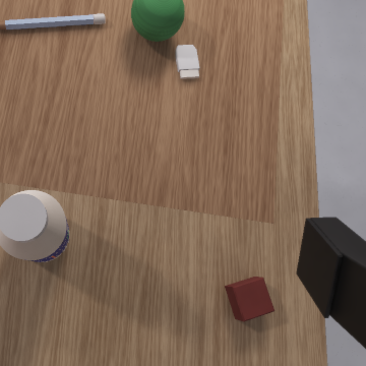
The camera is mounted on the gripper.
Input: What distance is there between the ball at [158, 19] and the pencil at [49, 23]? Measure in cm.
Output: roughly 11.7cm
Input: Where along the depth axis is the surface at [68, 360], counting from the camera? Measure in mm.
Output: 346mm or so.
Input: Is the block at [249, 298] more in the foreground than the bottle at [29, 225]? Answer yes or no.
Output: no
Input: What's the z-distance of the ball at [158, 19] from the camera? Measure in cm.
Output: It's 39.0cm away.
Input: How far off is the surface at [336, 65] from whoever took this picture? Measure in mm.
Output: It's roughly 1618mm from the lens.
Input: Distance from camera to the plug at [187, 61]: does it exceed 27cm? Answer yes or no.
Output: yes
